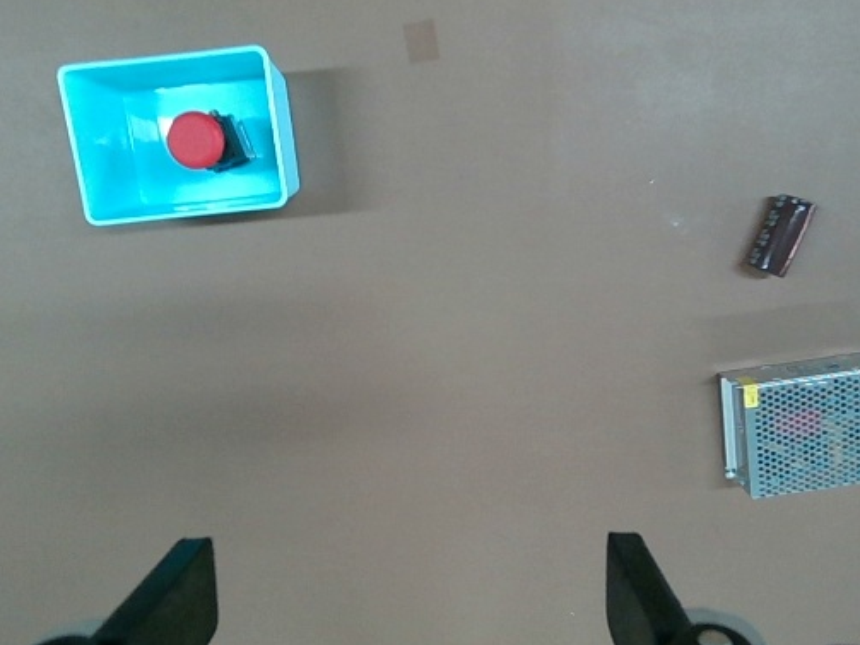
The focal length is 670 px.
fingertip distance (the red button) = 0.37 meters.
